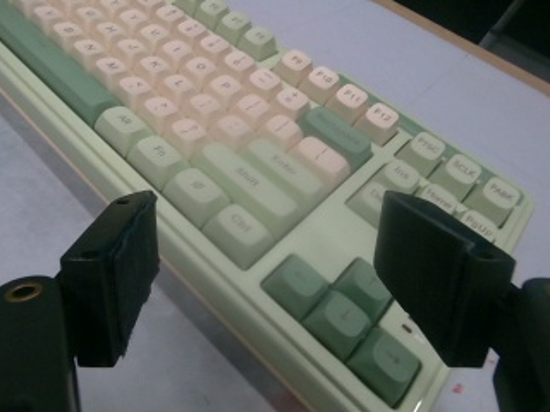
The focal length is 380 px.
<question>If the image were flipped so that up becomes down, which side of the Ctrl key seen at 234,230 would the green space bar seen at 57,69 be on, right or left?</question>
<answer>left</answer>
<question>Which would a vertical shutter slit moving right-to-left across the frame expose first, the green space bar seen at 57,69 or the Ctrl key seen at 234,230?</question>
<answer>the Ctrl key</answer>
